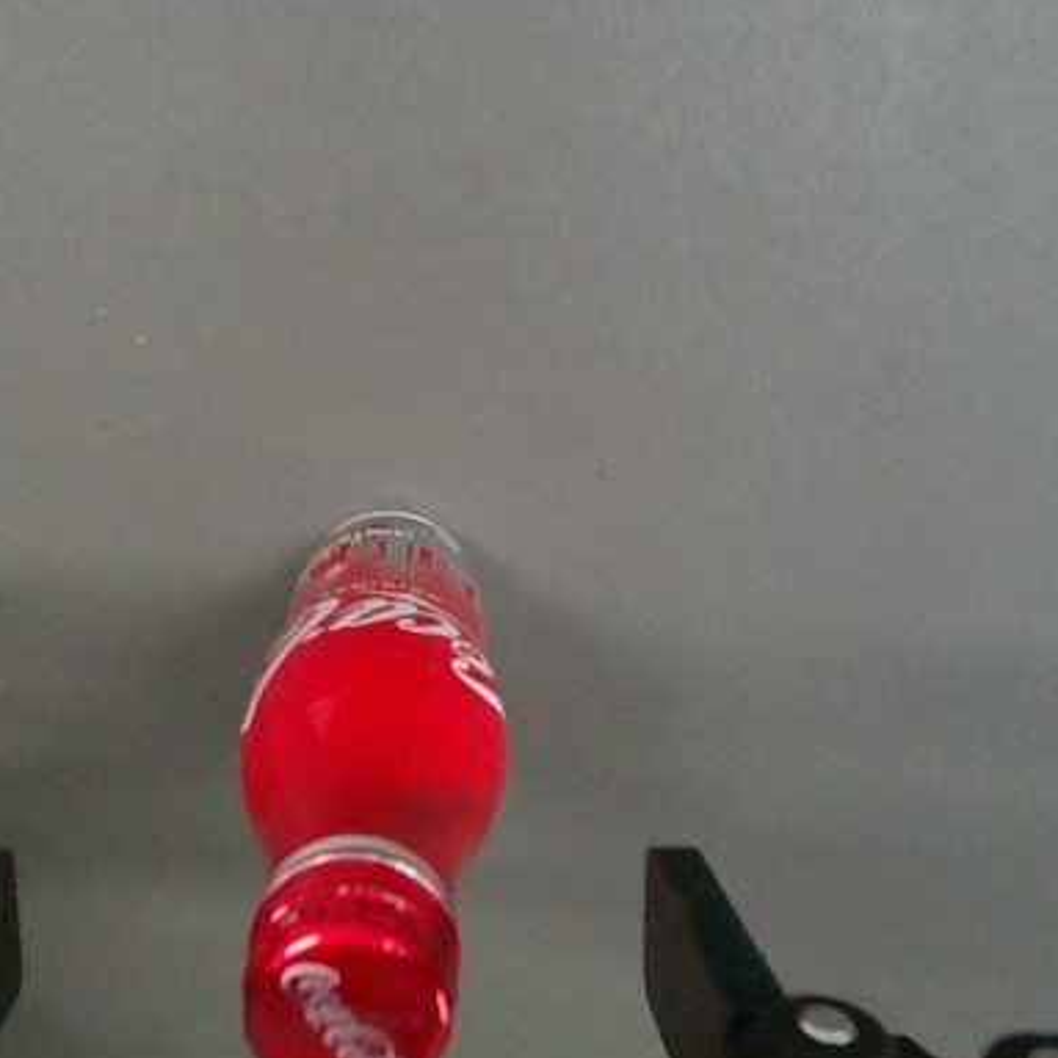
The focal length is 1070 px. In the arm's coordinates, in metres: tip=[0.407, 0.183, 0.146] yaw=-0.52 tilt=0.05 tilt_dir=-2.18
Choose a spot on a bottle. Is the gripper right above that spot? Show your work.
Bottle: pixel (374, 752)
Where the gripper would land: (318, 869)
Gap right in the image ≈ 0.008 m
Gap up in the image ≈ 0.010 m
Image right, in the arm's axes = (cos(yaw), sin(yaw)) = (cos(-0.52), sin(-0.52)) = (0.868, -0.497)
Image up, in the arm's axes = (-sin(yaw), cos(yaw)) = (0.497, 0.868)
Move = gap right × image right + gap up × image up = 0.008 × (0.868, -0.497) + 0.010 × (0.497, 0.868) = (0.012, 0.005) m
Goal = tip + move = (0.407, 0.183) + (0.012, 0.005) = (0.419, 0.188) m
Distance to move = √(0.012² + 0.005²) = 0.013 m
Lined up (within 0.02 m)? 0.013 < 0.02, so yes
